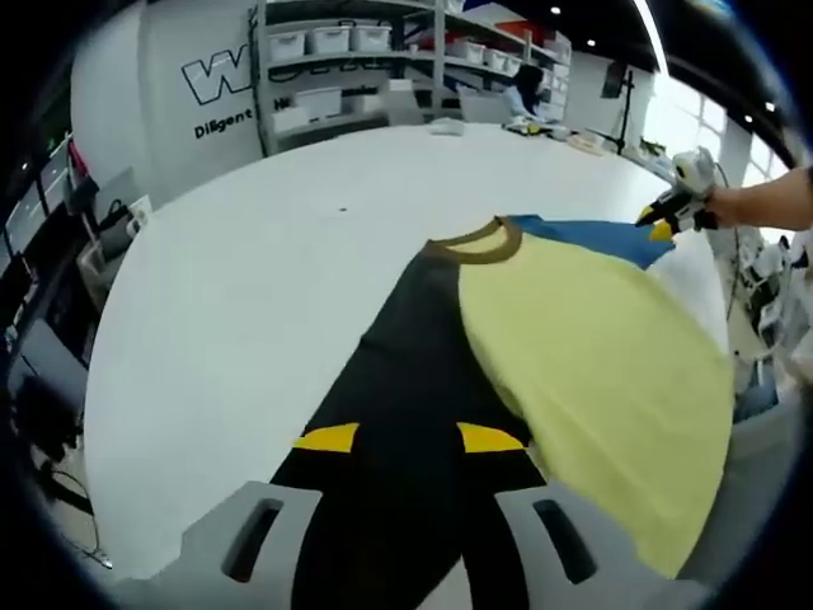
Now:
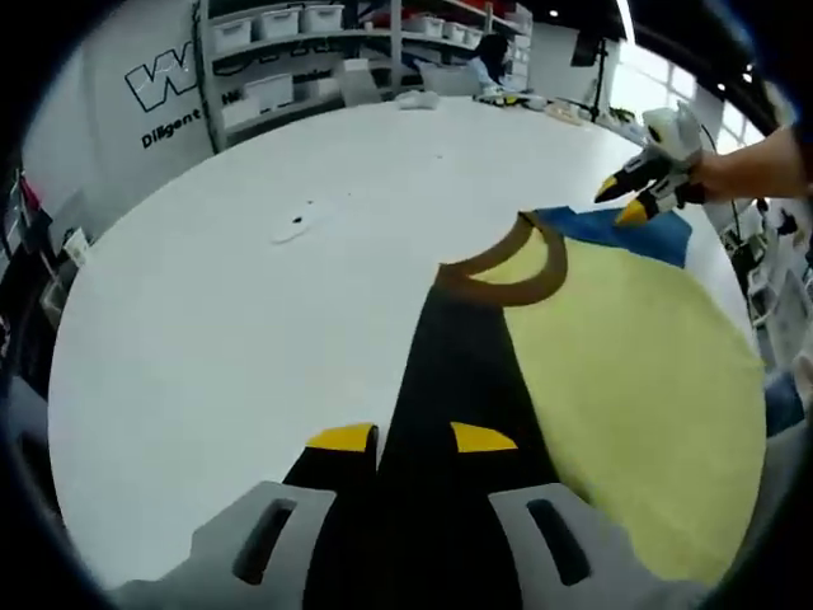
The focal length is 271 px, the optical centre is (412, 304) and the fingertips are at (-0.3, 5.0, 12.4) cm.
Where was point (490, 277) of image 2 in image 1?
[461, 248]
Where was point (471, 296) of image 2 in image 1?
[442, 256]
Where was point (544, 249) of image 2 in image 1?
[504, 237]
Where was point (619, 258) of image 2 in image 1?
[574, 252]
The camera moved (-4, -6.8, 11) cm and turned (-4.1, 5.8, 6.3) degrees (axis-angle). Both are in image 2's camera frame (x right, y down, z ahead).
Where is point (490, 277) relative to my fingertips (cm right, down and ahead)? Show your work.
Same point in image 1: (461, 248)
Lens distortion: small
Without the rotation = (461, 248) rotated by (4.1, -5.8, -6.3) degrees = (426, 225)
Parallax in x = 426 - 490 = -64 px
Pixels from centre = 426 - 412 = 14 px
Depth = (focal length * move right - pixels from centre * move ahead) / parallax = (271 * (-4) - 14 * 11) / (-64) = (-1084 - 154) / (-64) = -1238 / (-64) = 19.3 cm
Right of the camera ≈ 5.8 cm
Down from the camera ≈ -2.0 cm
From the fingertips = (right, down, depth) - fingertips = (5.8, -2.0, 19.3) - (-0.3, 5.0, 12.4) = (6.1, -7.0, 6.9) cm
Would closing now pinch that exact spot? no
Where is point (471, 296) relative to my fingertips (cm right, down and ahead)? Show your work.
Same point in image 1: (442, 256)
Lens distortion: small
Without the rotation = (442, 256) rotated by (4.1, -5.8, -6.3) degrees = (408, 234)
Parallax in x = 408 - 471 = -63 px
Pixels from centre = 408 - 412 = -4 px
Depth = (focal length * move right - pixels from centre * move ahead) / parallax = (271 * (-4) - (-4) * 11) / (-63) = (-1084 - (-44)) / (-63) = -1040 / (-63) = 16.5 cm
Right of the camera = (x - centre x) * depth / focal length = (471 - 412) * 16.5 / 271 = 3.6 cm
Down from the camera = (y - centre y) * depth / focal length = (296 - 304) * 16.5 / 271 = -0.5 cm
From the fingertips = (right, down, depth) - fingertips = (3.6, -0.5, 16.5) - (-0.3, 5.0, 12.4) = (3.9, -5.5, 4.1) cm
Would closing now pinch that exact spot? no
